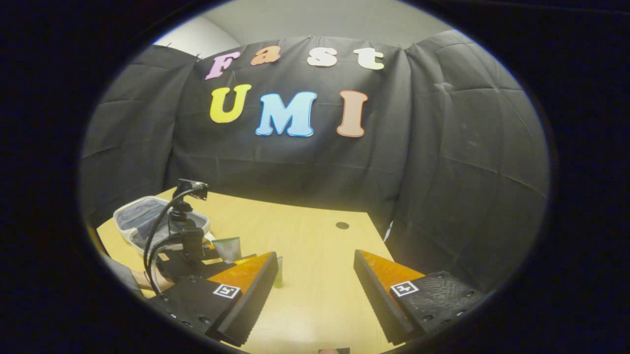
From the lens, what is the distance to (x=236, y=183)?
948mm

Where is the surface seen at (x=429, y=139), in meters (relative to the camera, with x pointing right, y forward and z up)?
(0.579, 0.632, 0.240)

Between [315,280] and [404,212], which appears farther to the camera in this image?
[404,212]

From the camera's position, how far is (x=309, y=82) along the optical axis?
78.4cm

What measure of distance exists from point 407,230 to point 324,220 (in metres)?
0.480

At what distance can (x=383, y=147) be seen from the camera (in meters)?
0.804

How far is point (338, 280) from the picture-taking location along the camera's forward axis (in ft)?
1.129

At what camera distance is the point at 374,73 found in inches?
28.44

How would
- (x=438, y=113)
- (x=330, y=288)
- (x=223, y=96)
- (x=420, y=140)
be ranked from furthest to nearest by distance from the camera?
(x=223, y=96) > (x=420, y=140) > (x=438, y=113) > (x=330, y=288)

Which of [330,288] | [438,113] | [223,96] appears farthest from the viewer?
[223,96]

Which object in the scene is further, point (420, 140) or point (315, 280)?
point (420, 140)

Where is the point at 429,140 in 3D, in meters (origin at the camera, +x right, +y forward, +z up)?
(0.579, 0.629, 0.233)

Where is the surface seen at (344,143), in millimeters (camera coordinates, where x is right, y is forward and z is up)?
(156, 836, 235)

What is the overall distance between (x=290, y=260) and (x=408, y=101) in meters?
1.077

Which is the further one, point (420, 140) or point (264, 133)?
point (264, 133)

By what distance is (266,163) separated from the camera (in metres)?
0.909

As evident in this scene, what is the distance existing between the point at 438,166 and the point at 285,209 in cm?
77.7

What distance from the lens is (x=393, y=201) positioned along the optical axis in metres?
0.856

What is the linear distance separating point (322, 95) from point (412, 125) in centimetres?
56.1

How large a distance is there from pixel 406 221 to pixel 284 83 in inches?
46.12

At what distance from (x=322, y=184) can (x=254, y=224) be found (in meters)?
0.467

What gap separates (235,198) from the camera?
0.765 metres

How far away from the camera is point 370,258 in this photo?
0.121 m
